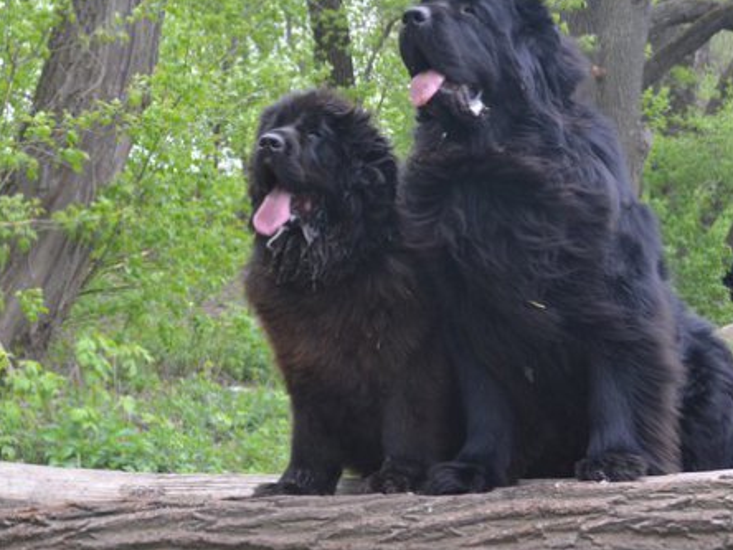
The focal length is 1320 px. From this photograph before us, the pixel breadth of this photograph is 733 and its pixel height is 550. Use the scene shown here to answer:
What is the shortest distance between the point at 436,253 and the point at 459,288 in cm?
14

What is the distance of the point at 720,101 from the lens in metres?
29.7

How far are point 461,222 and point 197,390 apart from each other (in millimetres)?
7859

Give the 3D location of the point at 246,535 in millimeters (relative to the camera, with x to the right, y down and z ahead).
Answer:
(-385, 837, 4278)

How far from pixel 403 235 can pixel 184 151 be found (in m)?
4.50

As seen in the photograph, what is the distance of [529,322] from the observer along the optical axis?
448 cm

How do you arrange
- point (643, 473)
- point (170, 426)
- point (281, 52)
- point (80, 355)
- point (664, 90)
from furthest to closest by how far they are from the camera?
1. point (664, 90)
2. point (281, 52)
3. point (170, 426)
4. point (80, 355)
5. point (643, 473)

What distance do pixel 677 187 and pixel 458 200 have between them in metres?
22.4

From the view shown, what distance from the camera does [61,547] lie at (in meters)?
4.51

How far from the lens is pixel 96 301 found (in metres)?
10.6

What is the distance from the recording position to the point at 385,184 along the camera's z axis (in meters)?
4.90

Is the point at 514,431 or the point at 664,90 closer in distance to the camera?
the point at 514,431

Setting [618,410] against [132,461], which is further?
[132,461]

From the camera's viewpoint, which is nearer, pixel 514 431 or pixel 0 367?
pixel 514 431

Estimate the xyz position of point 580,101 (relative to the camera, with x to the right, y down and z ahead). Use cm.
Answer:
(78, -63, 485)

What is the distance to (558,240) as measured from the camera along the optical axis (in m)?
4.50

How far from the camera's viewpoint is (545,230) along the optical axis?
450 cm

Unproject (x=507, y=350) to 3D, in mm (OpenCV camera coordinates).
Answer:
(475, 255, 4538)

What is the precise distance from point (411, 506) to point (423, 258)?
925mm

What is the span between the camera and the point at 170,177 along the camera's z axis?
9032 mm

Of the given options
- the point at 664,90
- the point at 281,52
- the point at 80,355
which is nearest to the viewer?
the point at 80,355

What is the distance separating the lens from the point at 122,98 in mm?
9113

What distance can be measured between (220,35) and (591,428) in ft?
27.0
